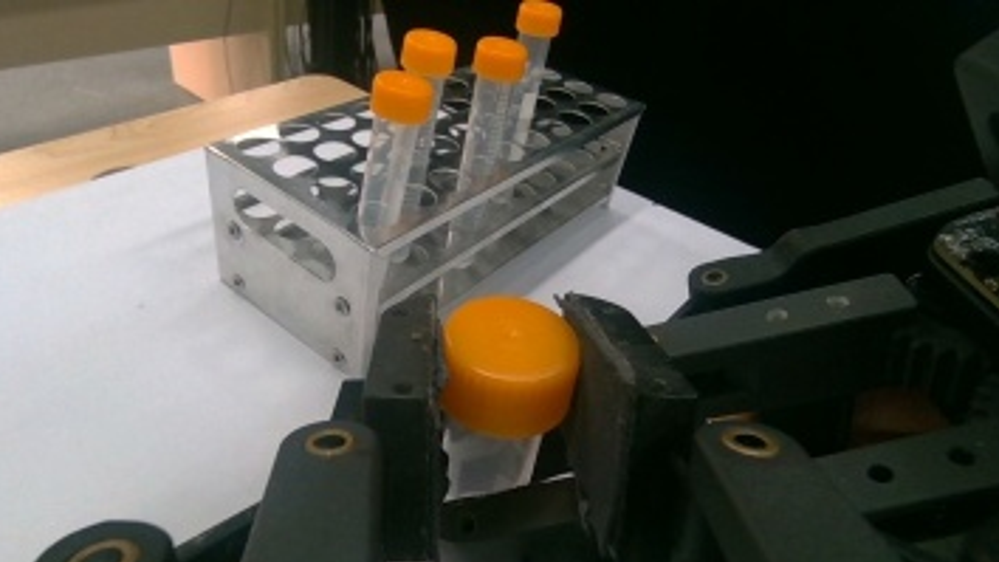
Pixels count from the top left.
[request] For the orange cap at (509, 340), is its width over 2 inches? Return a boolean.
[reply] false
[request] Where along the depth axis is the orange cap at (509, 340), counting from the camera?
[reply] about 3.7 inches
